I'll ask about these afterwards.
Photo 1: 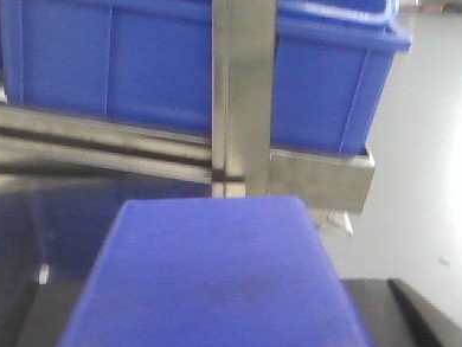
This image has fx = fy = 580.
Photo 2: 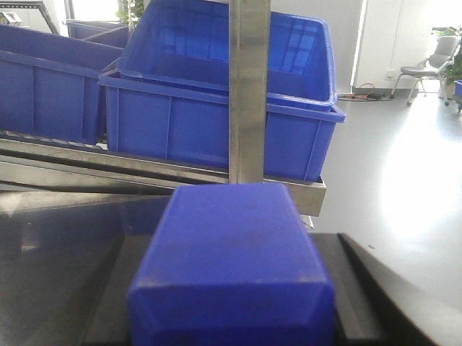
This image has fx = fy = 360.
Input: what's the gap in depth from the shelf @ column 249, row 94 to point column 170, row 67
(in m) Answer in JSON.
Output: {"result_m": 0.391}
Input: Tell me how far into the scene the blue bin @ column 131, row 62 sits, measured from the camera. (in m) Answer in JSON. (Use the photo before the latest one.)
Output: {"result_m": 0.700}
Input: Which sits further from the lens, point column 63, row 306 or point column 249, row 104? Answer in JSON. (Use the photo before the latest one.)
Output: {"result": "point column 249, row 104"}
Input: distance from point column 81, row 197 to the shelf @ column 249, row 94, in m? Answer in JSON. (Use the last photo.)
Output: {"result_m": 0.369}
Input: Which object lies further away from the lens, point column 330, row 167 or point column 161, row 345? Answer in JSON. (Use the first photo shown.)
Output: {"result": "point column 330, row 167"}
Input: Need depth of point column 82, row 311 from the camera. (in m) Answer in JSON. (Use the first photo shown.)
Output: {"result_m": 0.084}
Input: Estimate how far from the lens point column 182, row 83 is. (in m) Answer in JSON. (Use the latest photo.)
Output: {"result_m": 0.685}
